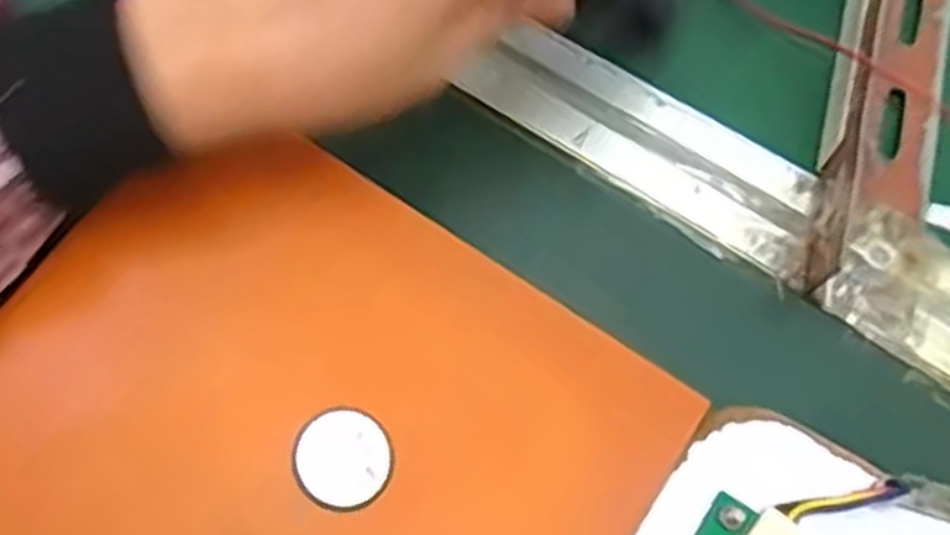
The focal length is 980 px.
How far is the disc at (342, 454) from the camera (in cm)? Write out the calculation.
Edge pixels: (342, 407), (342, 513)
Real size ≈ 3.2 cm
Size in pixels = 513 - 407 = 106 px
Depth = focal length · real size / size in pixels = 980 · 3.2 / 106 = 29.6 cm
